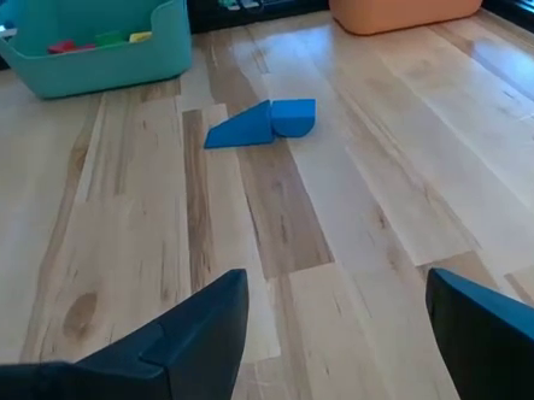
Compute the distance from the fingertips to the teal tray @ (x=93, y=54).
About 0.422 meters

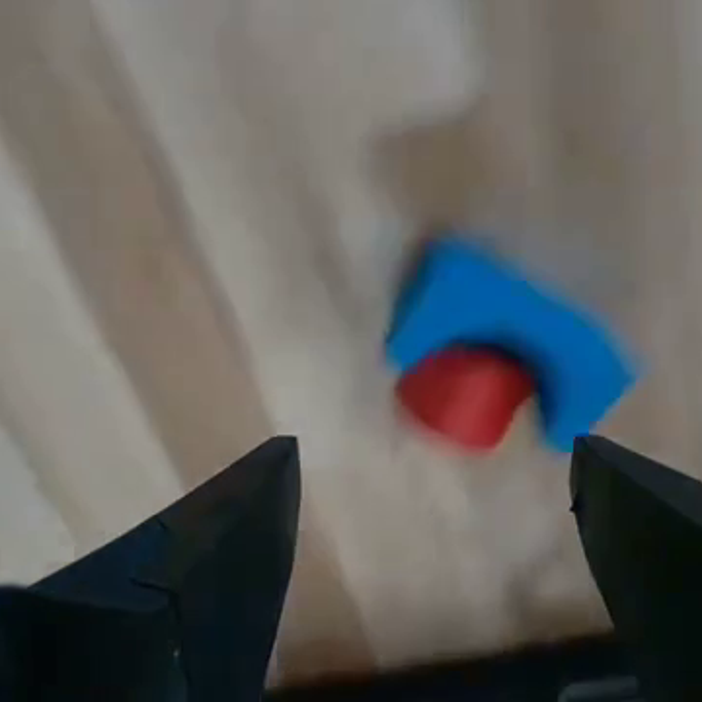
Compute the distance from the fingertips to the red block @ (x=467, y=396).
About 0.069 meters

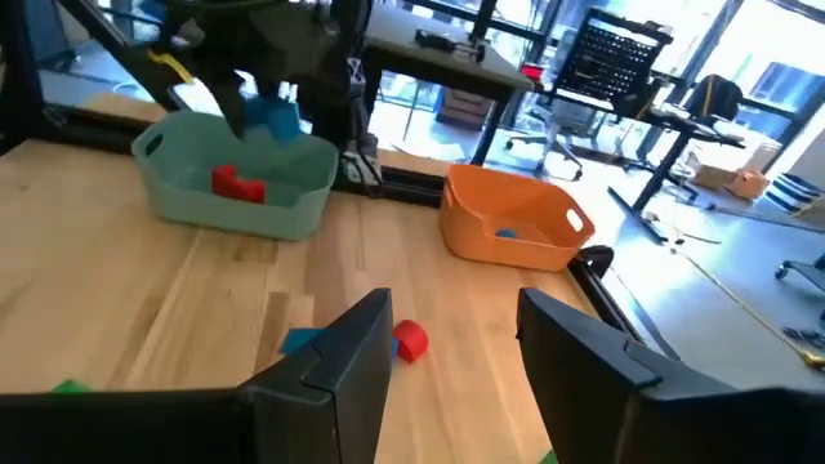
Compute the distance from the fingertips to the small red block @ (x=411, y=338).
About 0.297 meters

